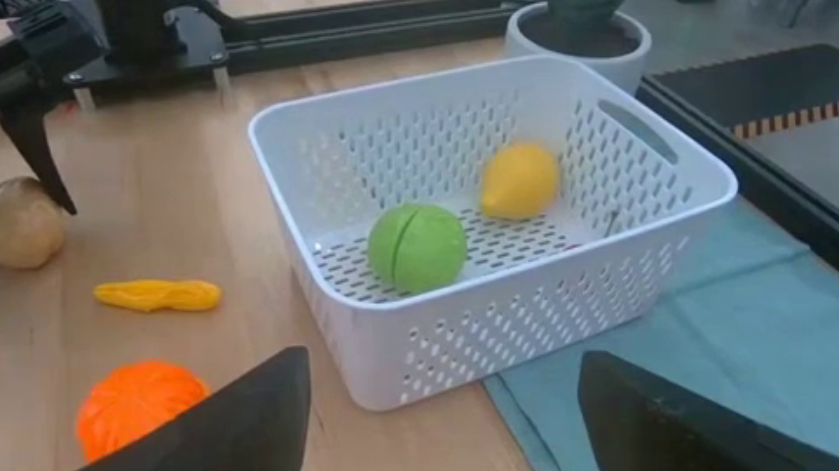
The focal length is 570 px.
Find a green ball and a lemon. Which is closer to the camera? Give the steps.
Green ball: at (419, 239), depth ≈ 28.8 cm
Lemon: at (520, 171), depth ≈ 33.4 cm
Comparison: 28.8 < 33.4
Closer: green ball
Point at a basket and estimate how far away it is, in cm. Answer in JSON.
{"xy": [368, 149], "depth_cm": 32.3}
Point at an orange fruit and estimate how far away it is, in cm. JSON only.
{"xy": [147, 393], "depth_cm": 22.9}
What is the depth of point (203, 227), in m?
0.354
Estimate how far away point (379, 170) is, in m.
0.334
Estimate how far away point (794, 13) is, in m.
2.748
